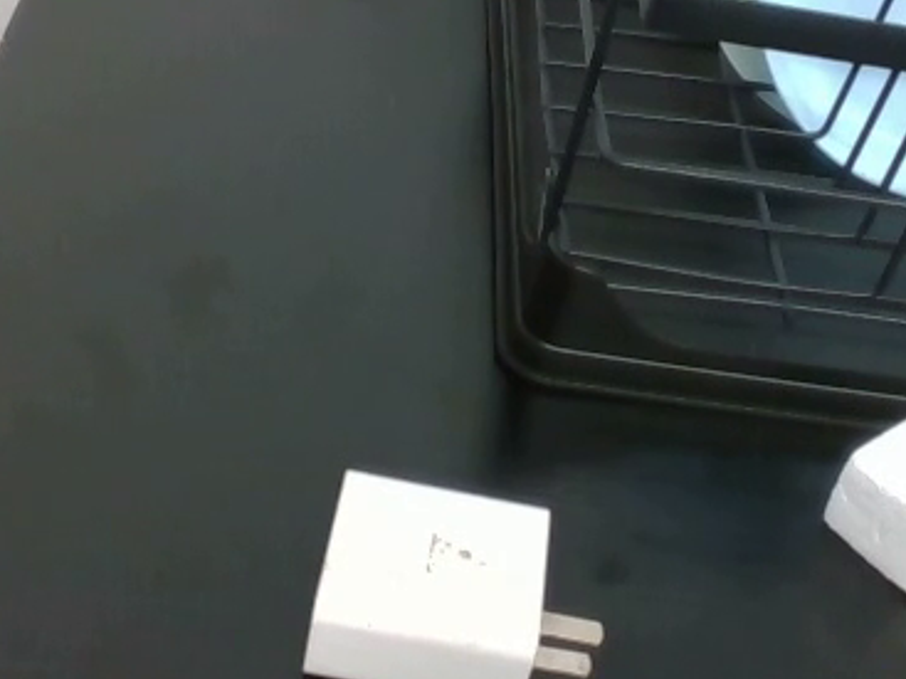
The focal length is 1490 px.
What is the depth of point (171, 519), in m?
0.38
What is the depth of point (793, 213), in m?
0.52
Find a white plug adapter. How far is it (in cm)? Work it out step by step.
Pixel: (435, 574)
Endpoints: (321, 570), (599, 626)
Size in the image = √((599 − 321)² + (626 − 570)²) = 284 px
Physical size ≈ 6.9 cm
Depth = focal length × physical size / size in the image = 1490 × 6.9 / 284 = 36.2 cm
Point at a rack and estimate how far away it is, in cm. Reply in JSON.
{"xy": [692, 258], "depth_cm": 49.0}
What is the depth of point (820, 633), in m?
0.40
